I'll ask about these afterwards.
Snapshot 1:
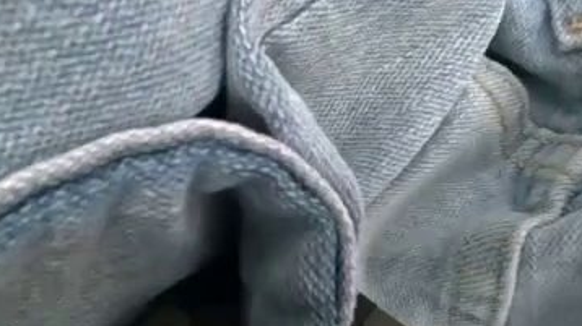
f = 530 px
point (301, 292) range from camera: 6.9cm.
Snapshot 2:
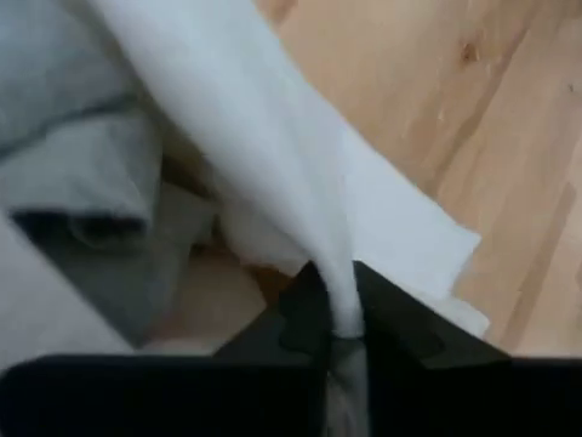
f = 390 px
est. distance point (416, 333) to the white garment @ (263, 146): 7.0cm.
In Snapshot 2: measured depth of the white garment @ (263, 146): 11.6cm.
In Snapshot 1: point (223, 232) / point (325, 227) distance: 1.7cm.
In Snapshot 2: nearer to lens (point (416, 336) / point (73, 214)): Point (416, 336).
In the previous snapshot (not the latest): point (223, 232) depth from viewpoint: 7.8cm.
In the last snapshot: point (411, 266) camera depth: 20.0cm.
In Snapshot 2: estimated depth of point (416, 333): 6.6cm.
